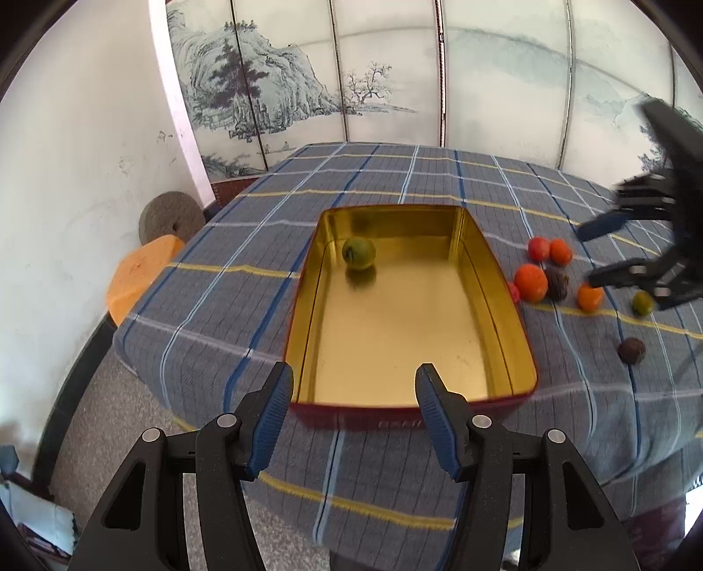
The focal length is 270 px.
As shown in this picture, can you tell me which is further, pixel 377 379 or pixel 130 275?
pixel 130 275

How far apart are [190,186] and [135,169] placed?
454 millimetres

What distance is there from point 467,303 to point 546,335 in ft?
0.292

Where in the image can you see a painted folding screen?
[352,79]

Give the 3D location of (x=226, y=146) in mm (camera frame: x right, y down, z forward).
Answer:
(-739, -885, 1287)

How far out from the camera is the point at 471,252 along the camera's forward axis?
282 millimetres

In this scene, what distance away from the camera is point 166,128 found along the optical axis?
3.637 feet

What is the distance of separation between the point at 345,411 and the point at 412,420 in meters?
0.045

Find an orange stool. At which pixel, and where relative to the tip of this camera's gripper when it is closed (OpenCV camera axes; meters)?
(141, 272), offset (-0.654, -0.110, 0.517)

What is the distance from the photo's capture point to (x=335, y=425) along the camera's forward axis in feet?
0.568

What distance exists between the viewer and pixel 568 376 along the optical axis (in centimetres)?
16.6

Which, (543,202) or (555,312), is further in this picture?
(543,202)

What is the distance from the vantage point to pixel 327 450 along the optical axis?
0.589ft

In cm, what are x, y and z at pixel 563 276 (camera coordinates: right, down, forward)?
(23.2, -2.3, 23.0)

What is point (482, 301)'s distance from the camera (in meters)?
0.250

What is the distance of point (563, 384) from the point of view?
16.4 cm

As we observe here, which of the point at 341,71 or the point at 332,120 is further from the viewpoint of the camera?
the point at 332,120

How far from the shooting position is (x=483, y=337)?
0.226 m

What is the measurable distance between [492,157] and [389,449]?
2.308 ft

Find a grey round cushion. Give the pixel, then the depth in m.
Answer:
(172, 218), 1.283 m
